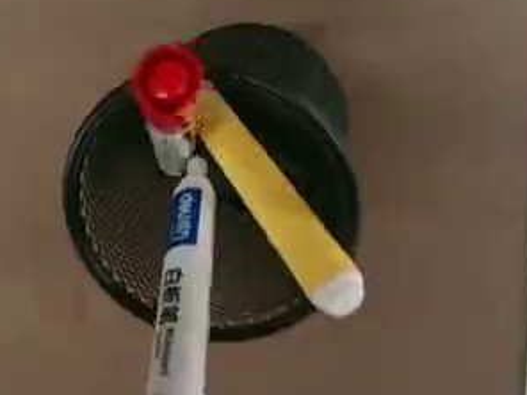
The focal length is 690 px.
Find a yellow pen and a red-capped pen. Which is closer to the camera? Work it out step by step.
Yellow pen: at (273, 212), depth ≈ 20.1 cm
Red-capped pen: at (168, 89), depth ≈ 17.3 cm
Depths: 17.3 < 20.1
Closer: red-capped pen
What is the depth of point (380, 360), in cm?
32.8
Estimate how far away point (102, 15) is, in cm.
27.8
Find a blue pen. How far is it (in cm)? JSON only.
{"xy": [175, 308], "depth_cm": 16.9}
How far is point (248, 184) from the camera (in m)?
0.21
